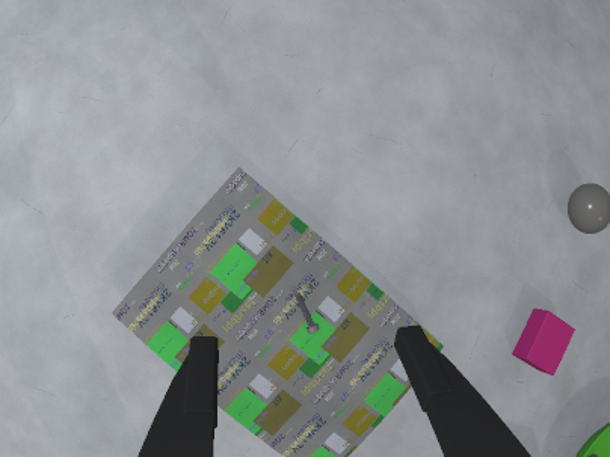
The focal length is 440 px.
The distance from the camera to the point at <207, 312> is 251 millimeters.
The depth of the block @ <544, 341> is 288 millimeters.
Relative to the camera, the bolt @ <307, 315> sits at a depth of 254 millimeters.
From the lens, the point at <70, 404> is about 260 millimeters away.
The camera depth at the ball @ <591, 208> is 286 millimeters.
Judging by eye, the book @ <266, 326> is 255 millimeters from the camera.
The depth of the point at <151, 163> is 279 millimeters.
Relative to the camera, the point at <213, 225> sits at a depth of 255 millimeters.
